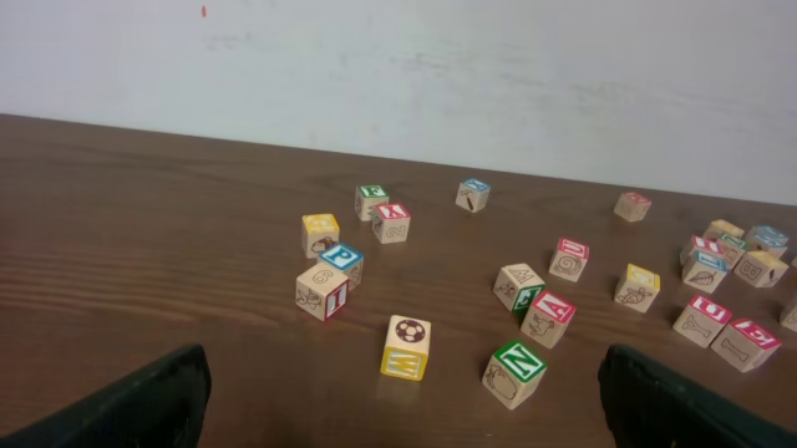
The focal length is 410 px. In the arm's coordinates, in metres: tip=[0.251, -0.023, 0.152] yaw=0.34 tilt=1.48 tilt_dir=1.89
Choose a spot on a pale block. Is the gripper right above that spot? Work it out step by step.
Pale block: at (549, 316)
Going straight down, the gripper lands: below the picture
Error right in the picture ≈ 0.143 m
Error up in the picture ≈ 0.173 m
Picture right, in the arm's axes = (cos(yaw), sin(yaw)) = (cos(0.34), sin(0.34)) = (0.943, 0.333)
Picture up, in the arm's axes = (-sin(yaw), cos(yaw)) = (-0.333, 0.943)
Move = error right · picture right + error up · picture up = 0.143 · (0.943, 0.333) + 0.173 · (-0.333, 0.943) = (0.077, 0.211) m
Target = tip + move = (0.251, -0.023) + (0.077, 0.211) = (0.328, 0.188) m
Length of the move = √(0.077² + 0.211²) = 0.225 m
Lined up (within 0.02 m)? 0.225 ≥ 0.02, so no
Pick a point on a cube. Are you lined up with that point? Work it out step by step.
Cube: at (405, 356)
Going straight down, the gripper lands: below the picture
Error right in the picture ≈ 0.027 m
Error up in the picture ≈ 0.123 m
Picture right, in the arm's axes = (cos(yaw), sin(yaw)) = (cos(0.34), sin(0.34)) = (0.943, 0.333)
Picture up, in the arm's axes = (-sin(yaw), cos(yaw)) = (-0.333, 0.943)
Move = error right · picture right + error up · picture up = 0.027 · (0.943, 0.333) + 0.123 · (-0.333, 0.943) = (-0.015, 0.125) m
Target = tip + move = (0.251, -0.023) + (-0.015, 0.125) = (0.236, 0.102) m
Length of the move = √((-0.015)² + 0.125²) = 0.126 m
Lined up (within 0.02 m)? 0.126 ≥ 0.02, so no
